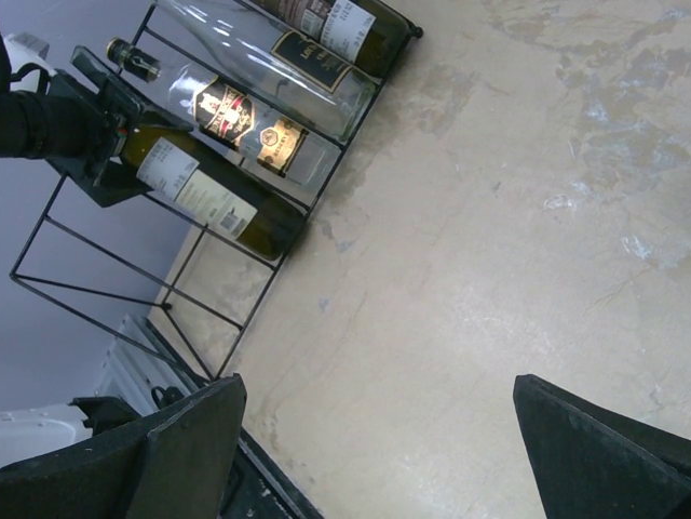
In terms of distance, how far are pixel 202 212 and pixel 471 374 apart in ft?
1.122

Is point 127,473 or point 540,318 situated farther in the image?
point 540,318

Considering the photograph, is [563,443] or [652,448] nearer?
[652,448]

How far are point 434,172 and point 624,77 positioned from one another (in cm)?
19.6

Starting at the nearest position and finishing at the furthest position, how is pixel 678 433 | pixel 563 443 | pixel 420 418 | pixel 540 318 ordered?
pixel 563 443, pixel 678 433, pixel 540 318, pixel 420 418

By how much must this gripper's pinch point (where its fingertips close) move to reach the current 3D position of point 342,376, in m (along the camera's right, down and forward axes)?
(-0.012, 0.087, 0.355)

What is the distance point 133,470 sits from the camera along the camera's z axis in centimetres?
8.2

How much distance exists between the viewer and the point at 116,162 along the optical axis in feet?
1.687

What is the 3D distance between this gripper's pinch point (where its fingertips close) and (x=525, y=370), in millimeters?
279

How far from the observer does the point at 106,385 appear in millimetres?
790

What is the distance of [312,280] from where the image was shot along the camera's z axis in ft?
1.868

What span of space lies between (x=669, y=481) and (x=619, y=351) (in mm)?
322

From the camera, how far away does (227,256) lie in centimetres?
69.4

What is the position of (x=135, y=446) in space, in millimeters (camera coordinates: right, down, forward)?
(-37, 33, 85)

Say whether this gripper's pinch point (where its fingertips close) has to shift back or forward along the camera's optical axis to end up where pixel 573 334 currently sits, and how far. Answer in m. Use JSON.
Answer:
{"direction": "forward", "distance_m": 0.217}

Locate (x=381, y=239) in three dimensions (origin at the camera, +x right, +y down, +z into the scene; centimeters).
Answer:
(4.1, -2.2, 51.9)

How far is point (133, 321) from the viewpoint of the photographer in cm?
79.0

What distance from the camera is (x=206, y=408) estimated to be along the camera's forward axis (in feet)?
0.375

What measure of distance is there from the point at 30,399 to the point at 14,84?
51.4 cm

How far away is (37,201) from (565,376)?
0.697m

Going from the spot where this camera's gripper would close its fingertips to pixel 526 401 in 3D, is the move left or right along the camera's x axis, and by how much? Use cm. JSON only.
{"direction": "right", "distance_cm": 4.1}

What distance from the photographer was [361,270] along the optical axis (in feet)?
1.723

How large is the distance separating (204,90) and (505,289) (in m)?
0.387

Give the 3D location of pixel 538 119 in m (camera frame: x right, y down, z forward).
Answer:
(0.186, -0.135, 0.437)

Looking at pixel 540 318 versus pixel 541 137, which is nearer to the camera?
pixel 540 318

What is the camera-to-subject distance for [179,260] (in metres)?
0.779

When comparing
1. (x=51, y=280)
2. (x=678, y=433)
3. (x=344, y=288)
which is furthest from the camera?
(x=51, y=280)
